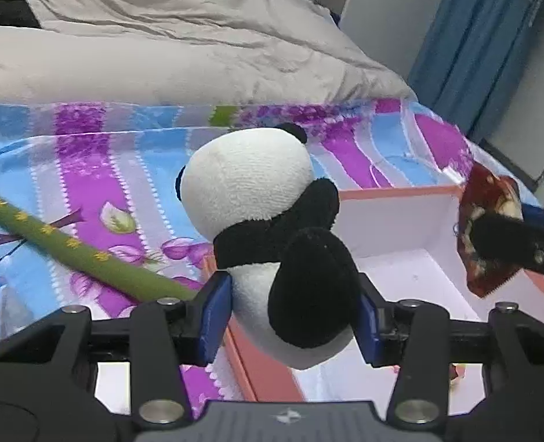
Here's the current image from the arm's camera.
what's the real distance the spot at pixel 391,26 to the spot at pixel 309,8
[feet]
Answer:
3.5 feet
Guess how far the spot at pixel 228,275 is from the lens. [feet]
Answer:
0.5 feet
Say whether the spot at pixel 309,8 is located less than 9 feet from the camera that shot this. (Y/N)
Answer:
Y
